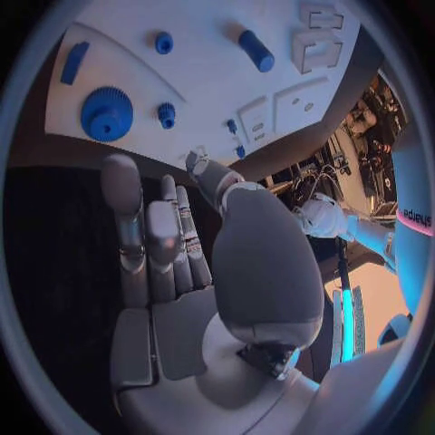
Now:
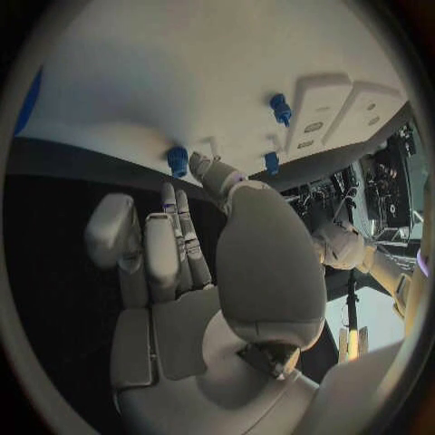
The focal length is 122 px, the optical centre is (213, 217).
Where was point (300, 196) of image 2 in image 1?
[293, 181]
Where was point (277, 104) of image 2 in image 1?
[231, 124]
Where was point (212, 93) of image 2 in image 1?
[199, 128]
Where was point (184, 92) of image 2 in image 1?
[187, 130]
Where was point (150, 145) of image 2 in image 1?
[171, 152]
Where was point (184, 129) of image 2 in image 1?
[188, 143]
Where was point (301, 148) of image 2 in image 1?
[257, 139]
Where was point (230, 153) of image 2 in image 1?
[213, 151]
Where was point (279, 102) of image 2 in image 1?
[231, 123]
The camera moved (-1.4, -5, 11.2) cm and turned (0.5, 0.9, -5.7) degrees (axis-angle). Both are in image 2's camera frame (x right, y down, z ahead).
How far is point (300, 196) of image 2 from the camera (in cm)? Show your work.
In image 1: (293, 181)
Lens distortion: too large to triangulate
Estimated depth ≈ 120.5 cm
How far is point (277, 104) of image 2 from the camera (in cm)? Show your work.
In image 1: (231, 124)
Lens distortion: too large to triangulate
Estimated depth ≈ 7.3 cm
